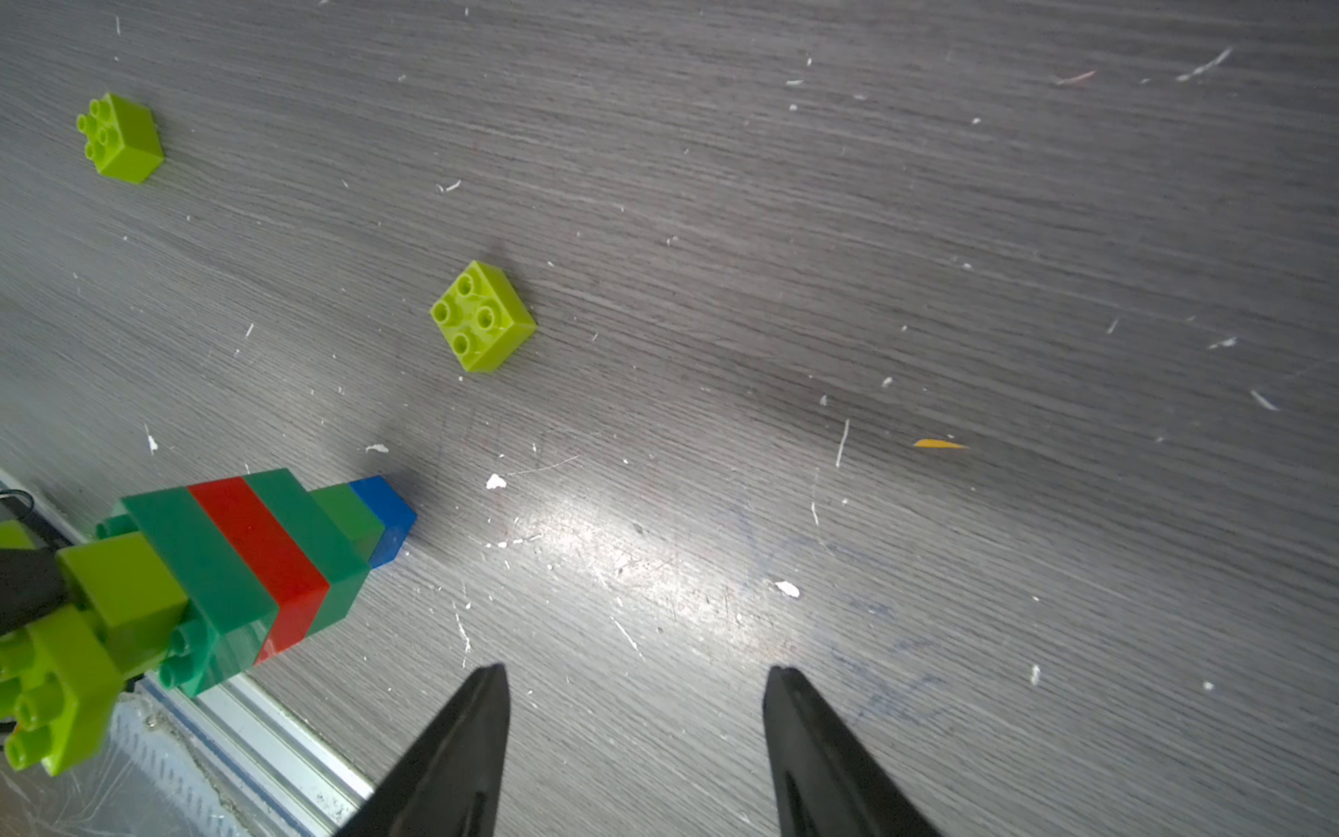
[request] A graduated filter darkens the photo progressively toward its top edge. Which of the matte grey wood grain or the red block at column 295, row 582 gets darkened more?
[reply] the matte grey wood grain
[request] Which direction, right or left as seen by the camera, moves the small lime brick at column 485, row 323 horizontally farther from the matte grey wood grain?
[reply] left
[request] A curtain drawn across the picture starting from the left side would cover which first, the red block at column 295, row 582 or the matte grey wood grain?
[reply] the red block
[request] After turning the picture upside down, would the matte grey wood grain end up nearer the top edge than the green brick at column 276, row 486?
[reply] no
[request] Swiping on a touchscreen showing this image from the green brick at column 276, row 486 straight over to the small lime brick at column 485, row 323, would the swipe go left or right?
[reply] right
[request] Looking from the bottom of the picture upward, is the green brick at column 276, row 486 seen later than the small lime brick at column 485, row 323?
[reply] no
